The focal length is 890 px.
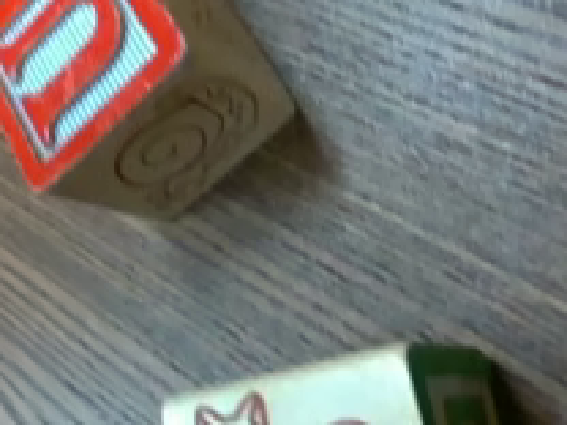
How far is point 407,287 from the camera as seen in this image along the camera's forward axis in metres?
0.122

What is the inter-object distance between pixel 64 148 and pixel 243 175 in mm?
32

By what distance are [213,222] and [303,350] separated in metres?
0.024

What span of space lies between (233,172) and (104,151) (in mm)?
27

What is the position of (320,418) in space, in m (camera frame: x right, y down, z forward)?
(0.003, 0.021, 0.092)

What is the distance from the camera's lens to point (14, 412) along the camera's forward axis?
150 millimetres

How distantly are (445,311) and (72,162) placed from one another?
5.2 centimetres

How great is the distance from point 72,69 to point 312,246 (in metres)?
0.042

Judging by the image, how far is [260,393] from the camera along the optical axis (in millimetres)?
95

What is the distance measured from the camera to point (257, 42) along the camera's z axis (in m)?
0.138

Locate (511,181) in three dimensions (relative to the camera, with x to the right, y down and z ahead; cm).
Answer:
(2.8, -0.4, 11.8)

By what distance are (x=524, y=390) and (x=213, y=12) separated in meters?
0.065

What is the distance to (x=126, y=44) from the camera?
0.111m

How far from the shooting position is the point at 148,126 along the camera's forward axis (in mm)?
115

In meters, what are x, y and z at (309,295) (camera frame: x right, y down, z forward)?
(0.003, 0.012, 0.128)

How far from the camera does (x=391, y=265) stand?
123 millimetres

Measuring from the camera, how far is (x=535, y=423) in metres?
0.113

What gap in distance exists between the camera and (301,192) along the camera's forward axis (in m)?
0.131
